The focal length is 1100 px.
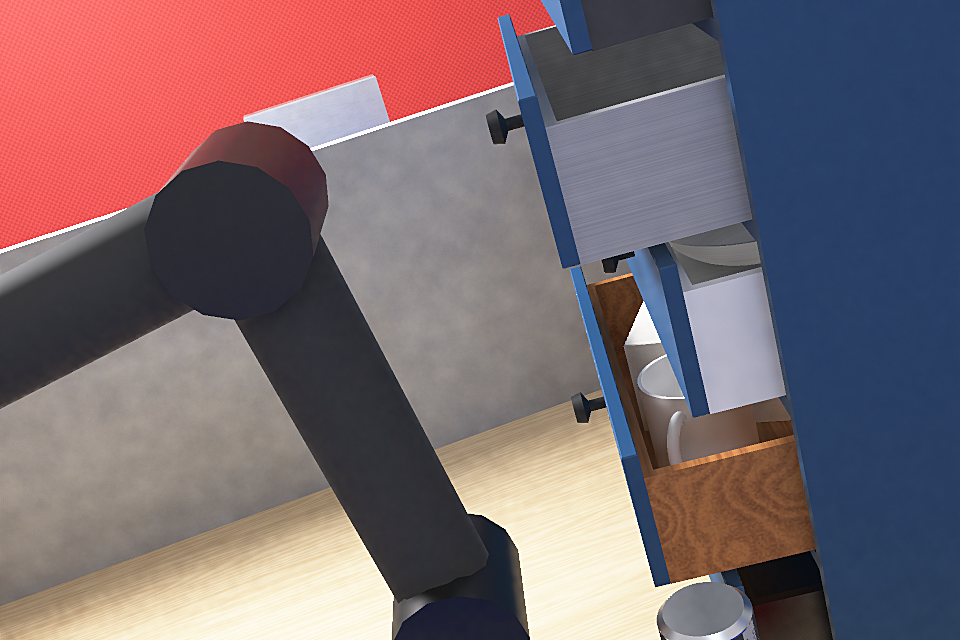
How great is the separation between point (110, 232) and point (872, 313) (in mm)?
472

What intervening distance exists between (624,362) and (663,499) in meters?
0.38

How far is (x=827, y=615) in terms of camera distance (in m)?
0.82

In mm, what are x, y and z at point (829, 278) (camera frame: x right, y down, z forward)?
(221, -26, 692)

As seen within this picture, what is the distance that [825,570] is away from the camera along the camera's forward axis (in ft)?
2.55

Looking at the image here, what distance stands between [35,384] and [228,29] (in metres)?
3.04

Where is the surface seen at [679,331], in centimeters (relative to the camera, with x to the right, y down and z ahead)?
(13.2, 0.8, 72.7)

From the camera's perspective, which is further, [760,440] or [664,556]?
[760,440]

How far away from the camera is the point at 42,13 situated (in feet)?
10.98

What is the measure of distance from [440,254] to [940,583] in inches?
27.78

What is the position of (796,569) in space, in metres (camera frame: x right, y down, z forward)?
(0.282, 0.222, 0.978)

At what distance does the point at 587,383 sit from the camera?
1417 millimetres

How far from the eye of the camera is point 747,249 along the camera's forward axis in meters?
0.91

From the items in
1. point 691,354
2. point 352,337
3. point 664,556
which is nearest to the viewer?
point 352,337

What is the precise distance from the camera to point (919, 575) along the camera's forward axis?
30.75 inches

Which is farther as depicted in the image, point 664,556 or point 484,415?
point 484,415

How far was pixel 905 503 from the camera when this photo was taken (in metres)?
0.76

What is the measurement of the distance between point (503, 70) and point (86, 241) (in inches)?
127.43

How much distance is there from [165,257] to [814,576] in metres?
0.64

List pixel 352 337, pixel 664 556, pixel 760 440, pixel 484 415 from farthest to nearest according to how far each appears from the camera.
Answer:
pixel 484 415
pixel 760 440
pixel 664 556
pixel 352 337

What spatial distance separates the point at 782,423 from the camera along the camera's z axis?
37.66 inches

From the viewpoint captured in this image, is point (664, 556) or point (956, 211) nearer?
point (956, 211)

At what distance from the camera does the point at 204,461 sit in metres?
1.34
